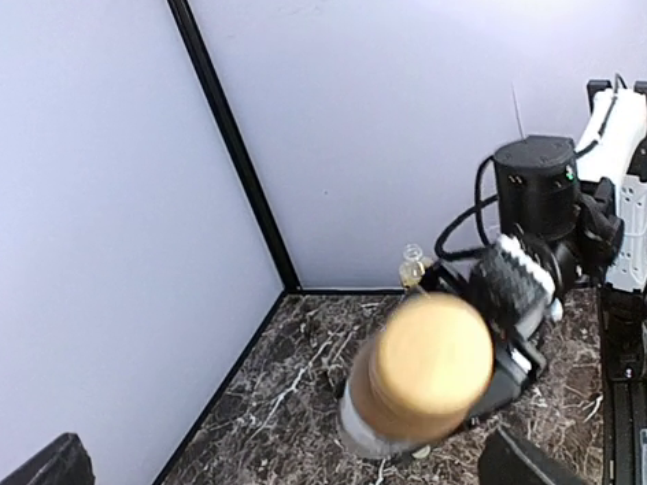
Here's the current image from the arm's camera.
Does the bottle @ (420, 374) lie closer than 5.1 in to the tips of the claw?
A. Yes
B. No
A
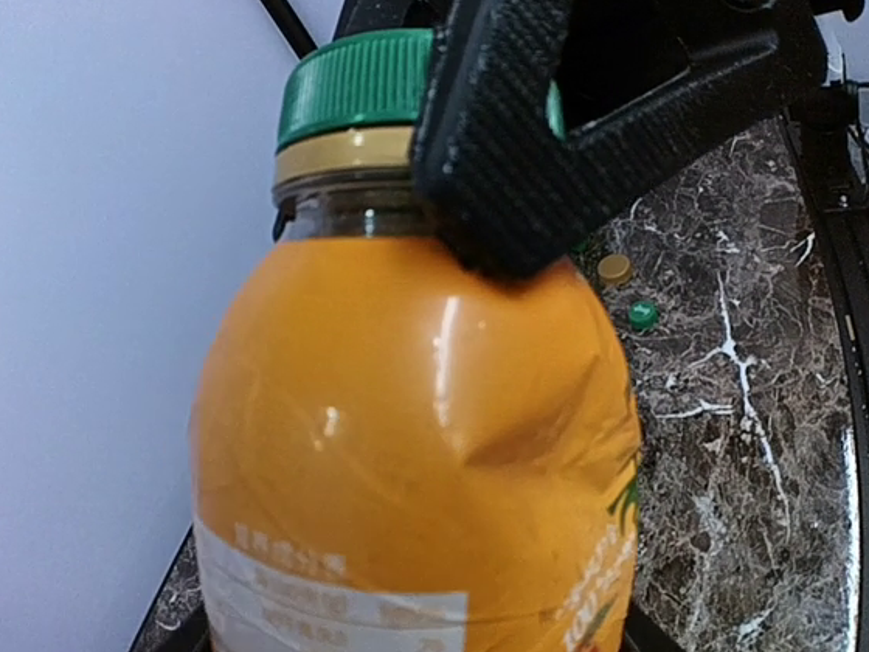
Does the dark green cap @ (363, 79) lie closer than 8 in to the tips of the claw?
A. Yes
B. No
A
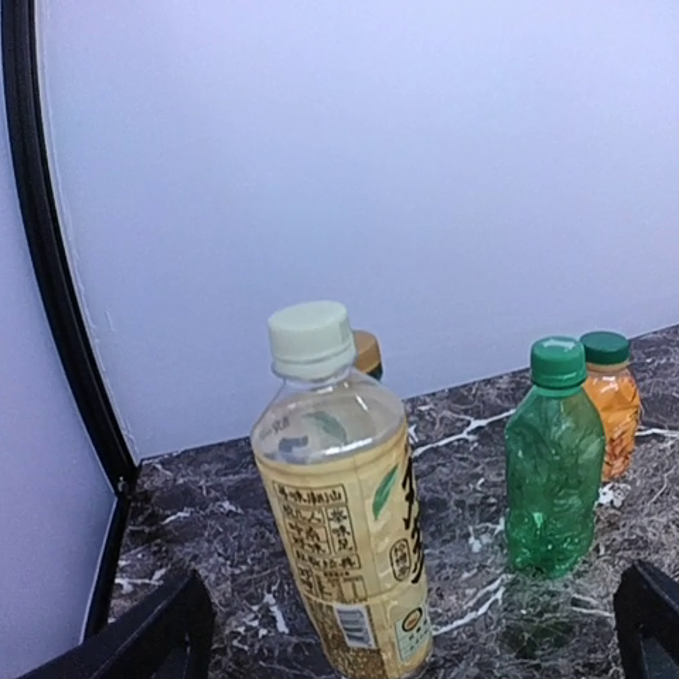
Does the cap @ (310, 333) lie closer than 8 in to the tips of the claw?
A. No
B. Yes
B
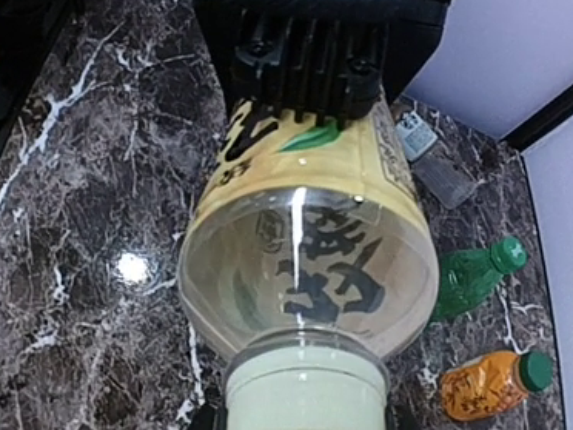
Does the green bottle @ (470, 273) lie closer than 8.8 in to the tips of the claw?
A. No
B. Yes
A
